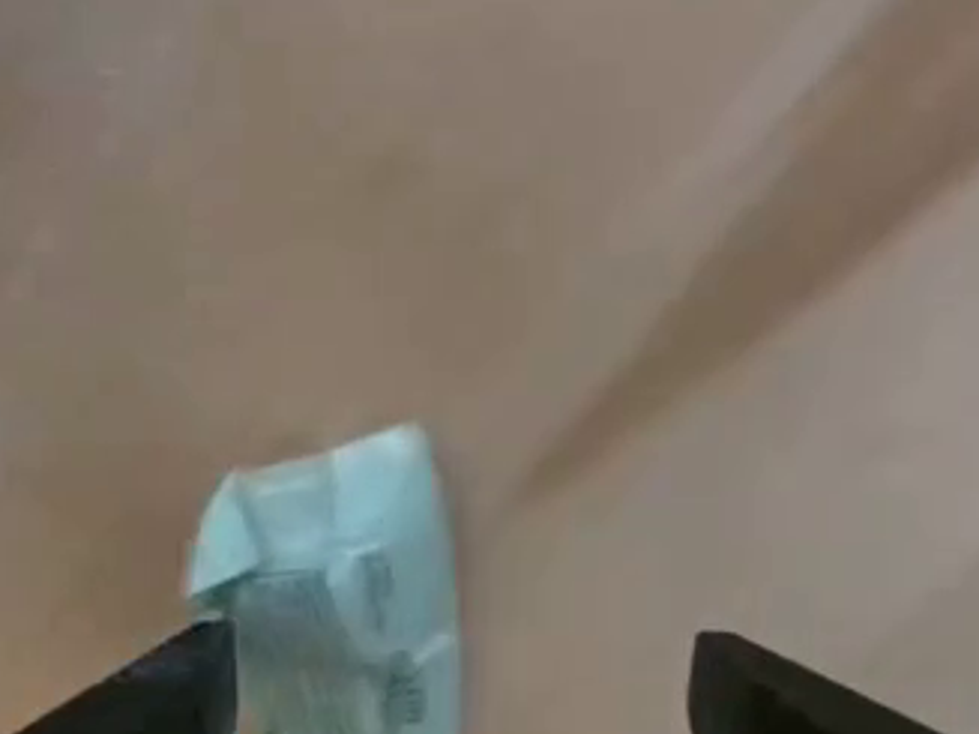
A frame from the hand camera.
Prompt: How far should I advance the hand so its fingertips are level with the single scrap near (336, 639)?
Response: 0.009 metres.

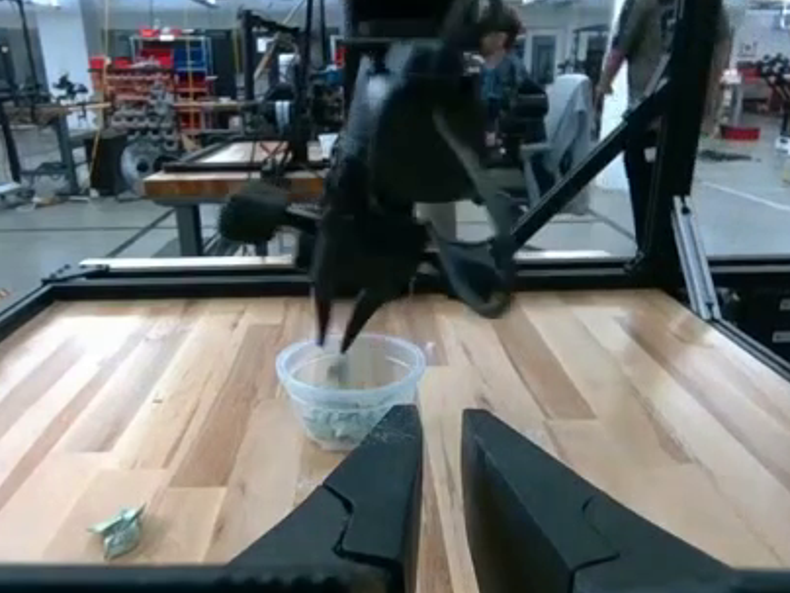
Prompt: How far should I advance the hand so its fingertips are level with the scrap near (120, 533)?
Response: 0.205 metres.

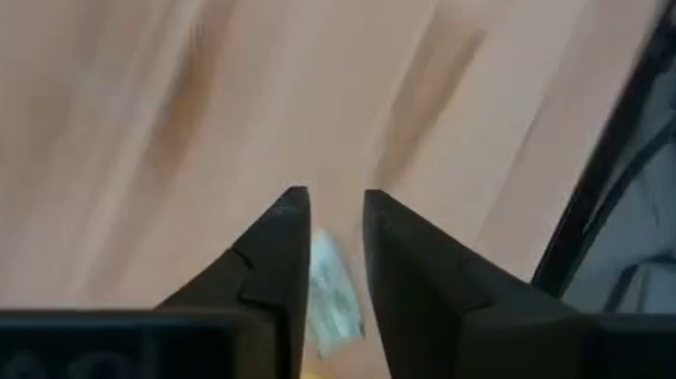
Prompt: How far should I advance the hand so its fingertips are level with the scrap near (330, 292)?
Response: 0.091 metres.

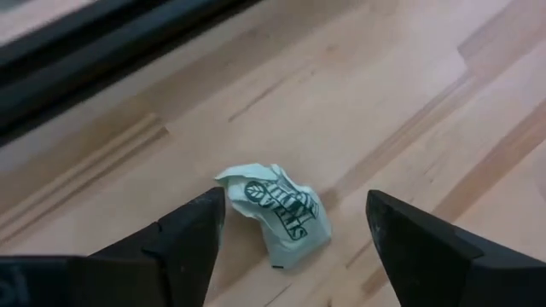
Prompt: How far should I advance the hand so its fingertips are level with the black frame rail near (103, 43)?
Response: 0.015 metres.

